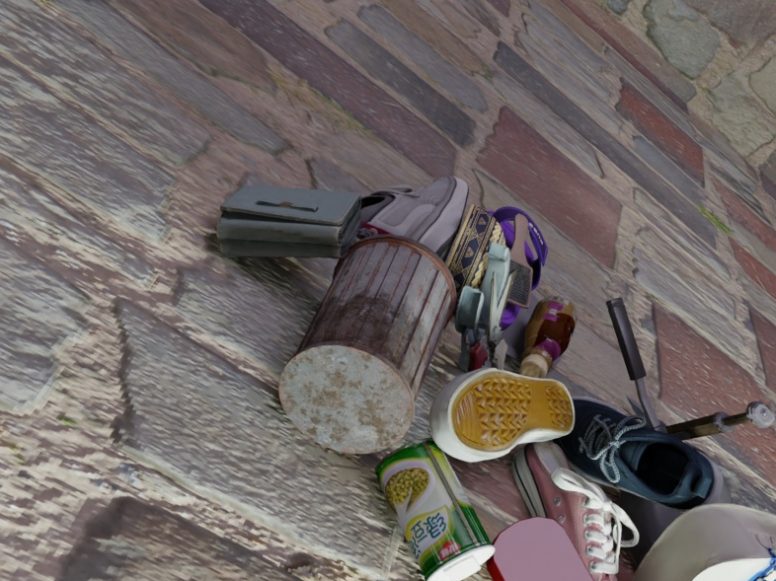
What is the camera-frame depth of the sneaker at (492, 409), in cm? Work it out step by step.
Edges: (430, 428), (569, 393)
Real size across the line of sight ≈ 14.6 cm
Apparent size = sqrt((569 - 430)^2 + (428 - 393)^2) = 143 px
Focal length ≈ 910 px
Distance from the camera = focal length * real size / apparent size = 910 * 14.6 / 143 = 92.9 cm
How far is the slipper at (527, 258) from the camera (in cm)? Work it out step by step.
Edges: (499, 207), (508, 326)
Real size across the line of sight ≈ 15.9 cm
Apparent size = sqrt((508 - 499)^2 + (326 - 207)^2) = 119 px
Distance from the camera = focal length * real size / apparent size = 910 * 15.9 / 119 = 121.6 cm
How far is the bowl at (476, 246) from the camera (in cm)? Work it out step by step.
Edges: (489, 212), (457, 287)
Real size across the line of sight ≈ 9.6 cm
Apparent size = sqrt((489 - 457)^2 + (287 - 212)^2) = 82 px
Distance from the camera = focal length * real size / apparent size = 910 * 9.6 / 82 = 106.5 cm
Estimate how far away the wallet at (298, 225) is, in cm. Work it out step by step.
Edges: (218, 220), (359, 223)
Real size across the line of sight ≈ 14.3 cm
Apparent size = sqrt((359 - 218)^2 + (223 - 220)^2) = 141 px
Distance from the camera = focal length * real size / apparent size = 910 * 14.3 / 141 = 92.3 cm
